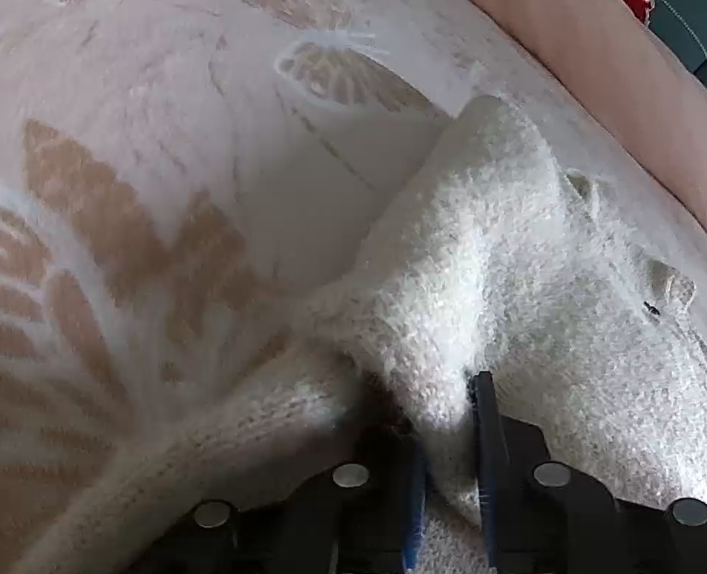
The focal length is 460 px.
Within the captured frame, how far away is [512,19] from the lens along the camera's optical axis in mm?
508

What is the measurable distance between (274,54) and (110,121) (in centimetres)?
8.1

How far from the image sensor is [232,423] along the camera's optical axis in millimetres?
85

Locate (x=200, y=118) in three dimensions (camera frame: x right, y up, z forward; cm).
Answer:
(-4.5, 4.6, 11.9)

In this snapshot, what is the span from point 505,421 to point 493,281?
6.8 cm

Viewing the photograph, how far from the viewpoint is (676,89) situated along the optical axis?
0.520 meters

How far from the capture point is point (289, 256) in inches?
4.75

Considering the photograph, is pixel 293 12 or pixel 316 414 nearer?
pixel 316 414

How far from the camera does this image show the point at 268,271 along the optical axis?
0.377ft

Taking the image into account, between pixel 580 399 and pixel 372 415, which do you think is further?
pixel 580 399

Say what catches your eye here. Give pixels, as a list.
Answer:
- white fuzzy knit garment (464,249)

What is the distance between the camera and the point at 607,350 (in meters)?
0.161

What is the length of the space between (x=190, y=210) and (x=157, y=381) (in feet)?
0.135

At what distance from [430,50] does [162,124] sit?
0.216m

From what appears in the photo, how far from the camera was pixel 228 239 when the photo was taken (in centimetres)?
11.1

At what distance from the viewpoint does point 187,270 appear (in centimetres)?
10.3

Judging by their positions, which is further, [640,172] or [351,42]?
[640,172]

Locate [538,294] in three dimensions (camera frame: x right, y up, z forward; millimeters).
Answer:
(69, -3, 162)
